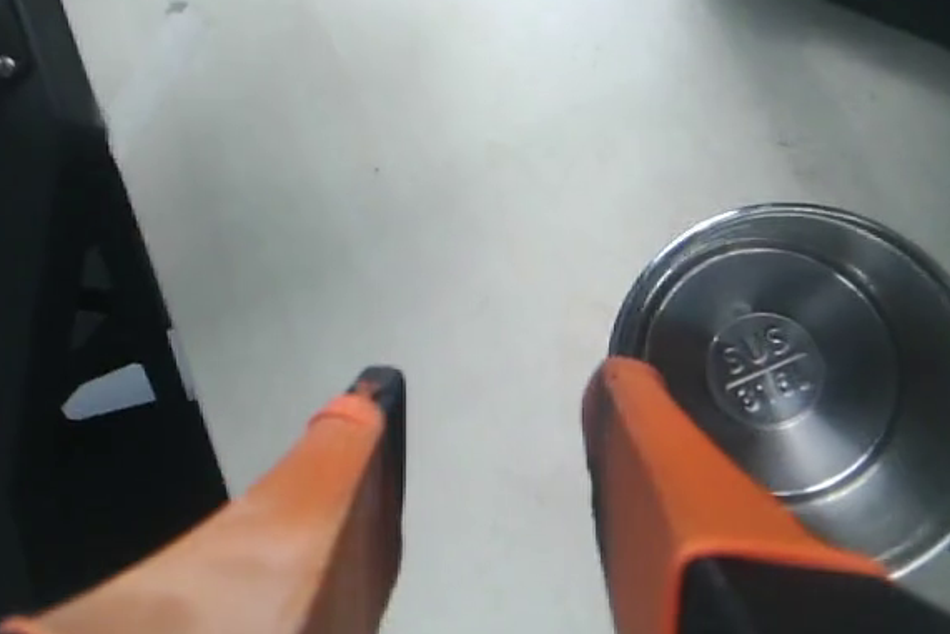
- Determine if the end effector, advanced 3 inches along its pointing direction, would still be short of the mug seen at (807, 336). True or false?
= true
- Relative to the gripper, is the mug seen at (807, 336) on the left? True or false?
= false
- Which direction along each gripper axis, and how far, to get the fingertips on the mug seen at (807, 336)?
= 3.6 inches to the right, 2.0 inches down and 4.6 inches forward
